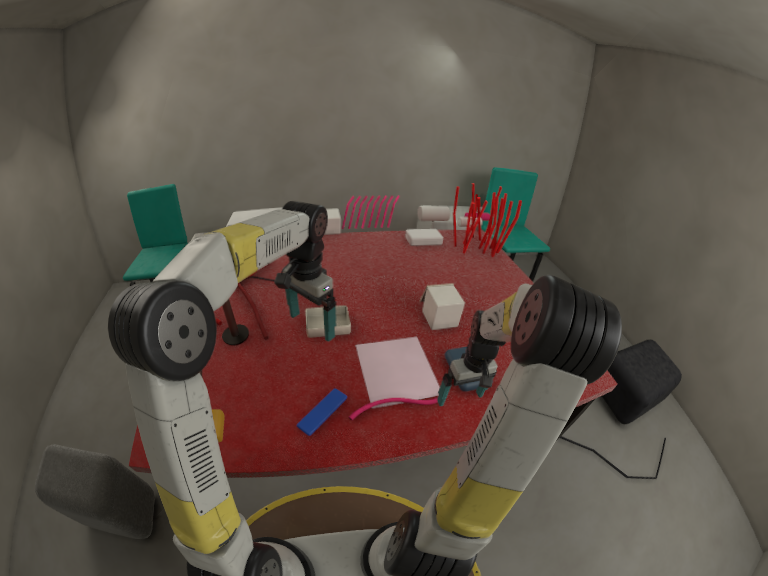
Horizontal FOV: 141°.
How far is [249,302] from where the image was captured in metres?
1.336

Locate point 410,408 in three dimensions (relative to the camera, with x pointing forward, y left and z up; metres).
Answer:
(1.007, -0.090, -0.411)

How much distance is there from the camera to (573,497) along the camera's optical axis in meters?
1.271

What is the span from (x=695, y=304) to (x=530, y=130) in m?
2.222

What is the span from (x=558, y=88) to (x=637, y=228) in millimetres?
1571

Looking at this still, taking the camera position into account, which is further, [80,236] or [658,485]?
[80,236]

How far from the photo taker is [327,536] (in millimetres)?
480

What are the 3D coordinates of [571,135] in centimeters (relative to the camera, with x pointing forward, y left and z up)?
(266.5, -203.0, 165.1)

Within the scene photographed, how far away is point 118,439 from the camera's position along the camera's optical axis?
127.7 centimetres

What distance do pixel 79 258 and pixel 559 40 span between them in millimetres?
4982

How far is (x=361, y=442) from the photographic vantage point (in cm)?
89.0

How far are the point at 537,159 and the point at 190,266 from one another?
10.971 ft

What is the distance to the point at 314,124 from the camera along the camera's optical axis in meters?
2.194

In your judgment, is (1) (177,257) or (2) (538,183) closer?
(1) (177,257)

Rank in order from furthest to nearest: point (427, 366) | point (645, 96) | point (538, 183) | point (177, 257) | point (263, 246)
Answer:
point (538, 183)
point (645, 96)
point (427, 366)
point (263, 246)
point (177, 257)

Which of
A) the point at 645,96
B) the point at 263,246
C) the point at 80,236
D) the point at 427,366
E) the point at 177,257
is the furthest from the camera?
the point at 80,236

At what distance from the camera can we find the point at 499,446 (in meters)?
0.286

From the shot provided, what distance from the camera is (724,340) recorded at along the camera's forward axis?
4.361 ft

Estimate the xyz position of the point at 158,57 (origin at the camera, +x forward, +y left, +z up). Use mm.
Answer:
(1478, 1744, 1783)

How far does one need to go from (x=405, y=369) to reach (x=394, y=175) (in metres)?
1.961

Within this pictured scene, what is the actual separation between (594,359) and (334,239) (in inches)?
70.54

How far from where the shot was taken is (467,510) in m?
0.295

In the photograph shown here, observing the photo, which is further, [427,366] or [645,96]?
[645,96]
